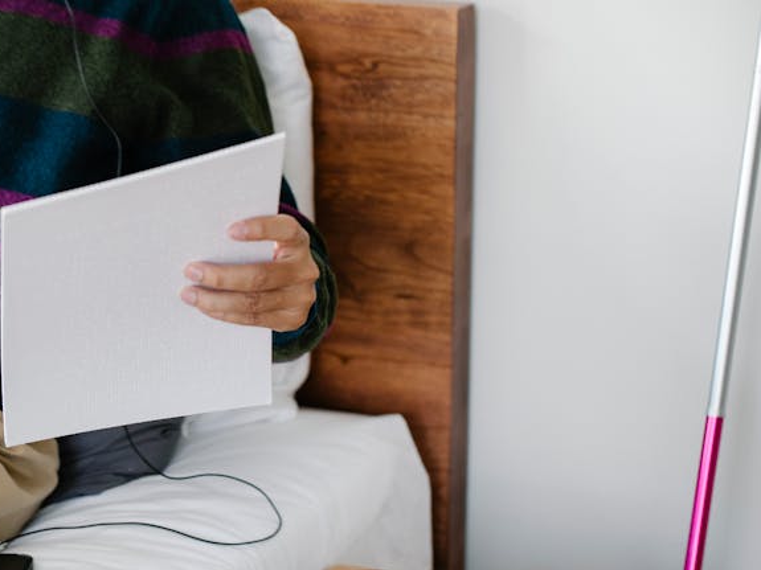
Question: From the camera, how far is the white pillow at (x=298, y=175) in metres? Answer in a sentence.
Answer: In this image, the depth of the white pillow at (x=298, y=175) is roughly 1.98 meters.

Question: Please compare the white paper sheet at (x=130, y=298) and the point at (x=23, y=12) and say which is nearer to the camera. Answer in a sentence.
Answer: Comparing how far the white paper sheet at (x=130, y=298) and the point at (x=23, y=12) are from the camera, the nearer is the white paper sheet at (x=130, y=298).

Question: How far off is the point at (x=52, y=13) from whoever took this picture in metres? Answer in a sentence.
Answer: The point at (x=52, y=13) has a depth from the camera of 1.89 meters.

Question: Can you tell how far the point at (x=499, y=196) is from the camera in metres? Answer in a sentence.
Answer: From the viewpoint of this photo, the point at (x=499, y=196) is 1.99 meters away.

